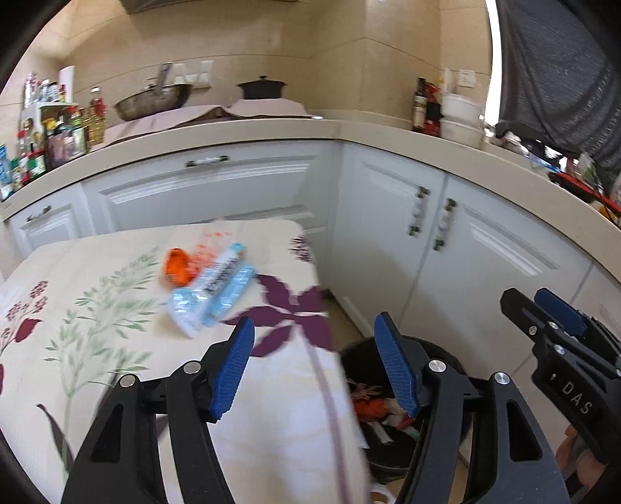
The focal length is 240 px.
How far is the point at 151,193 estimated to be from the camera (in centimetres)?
51.9

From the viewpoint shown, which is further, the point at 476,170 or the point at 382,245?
the point at 382,245

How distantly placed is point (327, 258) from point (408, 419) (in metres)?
0.676

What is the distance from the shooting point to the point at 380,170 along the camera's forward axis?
0.581 meters

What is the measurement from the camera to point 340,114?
0.811 metres

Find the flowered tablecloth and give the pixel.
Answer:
(97, 310)

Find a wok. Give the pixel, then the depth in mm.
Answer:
(153, 101), 500 mm

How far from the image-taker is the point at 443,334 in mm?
495

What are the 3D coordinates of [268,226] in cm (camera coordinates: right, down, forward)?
(-7.7, -5.6, 39.4)

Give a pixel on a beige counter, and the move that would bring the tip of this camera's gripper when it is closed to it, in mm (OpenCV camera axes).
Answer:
(272, 136), offset (-113, -373, 449)

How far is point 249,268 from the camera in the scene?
266 millimetres

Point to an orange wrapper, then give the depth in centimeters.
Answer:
(179, 266), 24.1 centimeters

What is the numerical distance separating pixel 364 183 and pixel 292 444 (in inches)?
25.80

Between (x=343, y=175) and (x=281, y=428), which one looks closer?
(x=281, y=428)

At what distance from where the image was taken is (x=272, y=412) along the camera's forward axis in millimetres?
148

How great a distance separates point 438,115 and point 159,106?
1.004 m

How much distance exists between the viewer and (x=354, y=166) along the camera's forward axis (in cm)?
67.3

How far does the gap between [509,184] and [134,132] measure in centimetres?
91.8

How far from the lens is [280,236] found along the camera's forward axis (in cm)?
36.7

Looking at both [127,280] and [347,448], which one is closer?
[347,448]

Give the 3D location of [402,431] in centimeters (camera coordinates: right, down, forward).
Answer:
(17.5, 33.7, 35.5)

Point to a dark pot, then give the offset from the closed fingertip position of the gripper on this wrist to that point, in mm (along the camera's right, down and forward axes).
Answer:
(262, 87), offset (-189, -674, 567)
